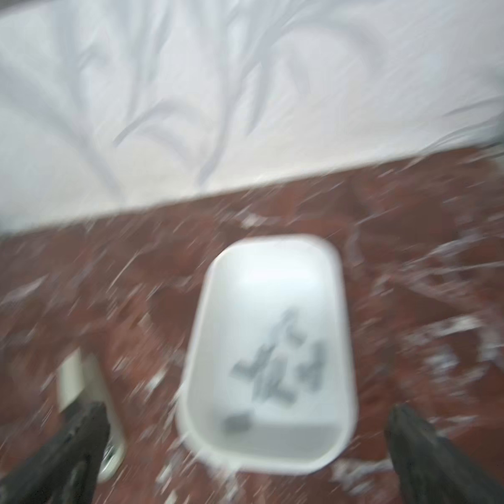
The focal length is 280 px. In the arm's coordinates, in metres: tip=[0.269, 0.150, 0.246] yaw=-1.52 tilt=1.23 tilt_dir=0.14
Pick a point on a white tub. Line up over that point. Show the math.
White tub: pixel (271, 303)
Spot straight below the gripper: (303, 495)
Gap right in the image ~ -0.015 m
Gap up in the image ~ 0.199 m
Image right, in the arm's axes = (cos(yaw), sin(yaw)) = (cos(-1.52), sin(-1.52)) = (0.051, -0.999)
Image up, in the arm's axes = (-sin(yaw), cos(yaw)) = (0.999, 0.051)
Move = gap right * image right + gap up * image up = -0.015 * (0.051, -0.999) + 0.199 * (0.999, 0.051) = (0.198, 0.025) m
New position = tip + move = (0.269, 0.150) + (0.198, 0.025) = (0.467, 0.175) m
Length of the move = sqrt(0.198**2 + 0.025**2) = 0.200 m
Lined up to begin with (within 0.02 m)? 0.200 >= 0.02, so no
